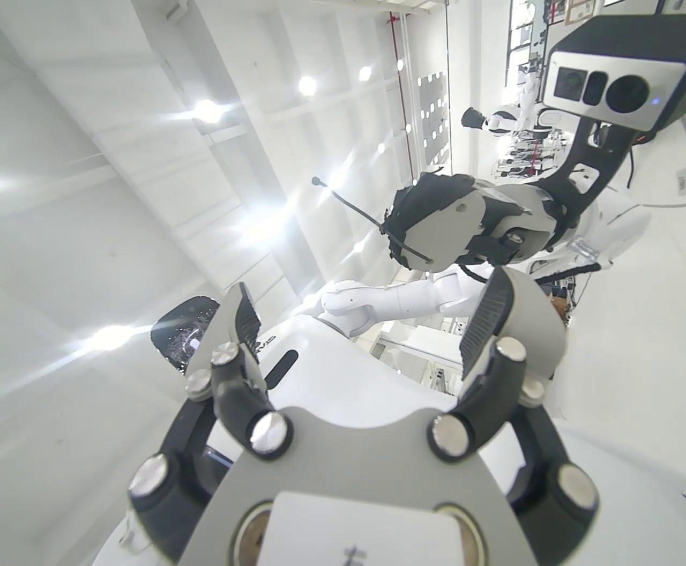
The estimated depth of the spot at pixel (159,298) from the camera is 3.78 m.
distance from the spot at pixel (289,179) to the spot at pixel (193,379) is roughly 4.86 m
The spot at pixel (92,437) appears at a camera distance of 3.24 m.
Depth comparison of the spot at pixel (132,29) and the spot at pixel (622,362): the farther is the spot at pixel (132,29).
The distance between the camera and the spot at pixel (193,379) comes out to 0.07 m.
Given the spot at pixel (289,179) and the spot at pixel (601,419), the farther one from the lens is the spot at pixel (289,179).
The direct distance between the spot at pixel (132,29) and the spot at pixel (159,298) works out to 3.55 m.
